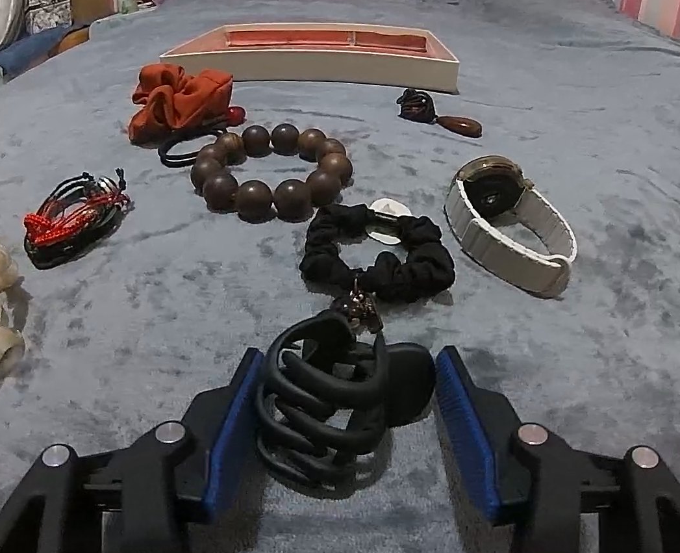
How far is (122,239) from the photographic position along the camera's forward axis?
18.4 centimetres

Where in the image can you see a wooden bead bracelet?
(269, 169)

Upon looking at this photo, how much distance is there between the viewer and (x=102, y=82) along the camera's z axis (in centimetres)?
42.3

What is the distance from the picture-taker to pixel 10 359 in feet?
0.40

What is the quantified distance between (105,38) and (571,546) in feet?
3.50

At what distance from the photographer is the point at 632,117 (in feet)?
1.24

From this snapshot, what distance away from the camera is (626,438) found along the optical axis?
0.381ft

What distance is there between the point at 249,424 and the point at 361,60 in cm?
37.6

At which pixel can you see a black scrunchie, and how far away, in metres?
[379,260], 0.159 metres

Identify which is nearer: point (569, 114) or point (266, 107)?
point (266, 107)

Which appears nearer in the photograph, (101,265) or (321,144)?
(101,265)

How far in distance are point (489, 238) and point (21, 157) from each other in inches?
14.84

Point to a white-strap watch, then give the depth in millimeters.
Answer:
(516, 221), 218 millimeters

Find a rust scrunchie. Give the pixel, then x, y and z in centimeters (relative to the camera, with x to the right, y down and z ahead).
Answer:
[178,101], at (-11.7, -12.4, 25.2)

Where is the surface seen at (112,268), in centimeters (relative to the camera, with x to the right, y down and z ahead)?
(-10.7, -0.3, 16.8)

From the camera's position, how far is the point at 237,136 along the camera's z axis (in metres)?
0.24

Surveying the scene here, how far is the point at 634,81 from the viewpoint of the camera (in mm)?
462

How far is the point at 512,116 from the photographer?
0.35m

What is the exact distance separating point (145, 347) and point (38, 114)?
0.41 meters

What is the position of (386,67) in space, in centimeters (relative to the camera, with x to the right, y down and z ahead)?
(4.7, -21.3, 37.0)

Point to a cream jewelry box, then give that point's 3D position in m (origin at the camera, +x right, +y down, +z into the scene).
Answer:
(321,71), at (-0.020, -0.211, 0.378)

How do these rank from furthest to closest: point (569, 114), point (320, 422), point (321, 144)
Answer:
1. point (569, 114)
2. point (321, 144)
3. point (320, 422)

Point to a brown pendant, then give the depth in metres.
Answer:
[460, 125], 0.300 metres
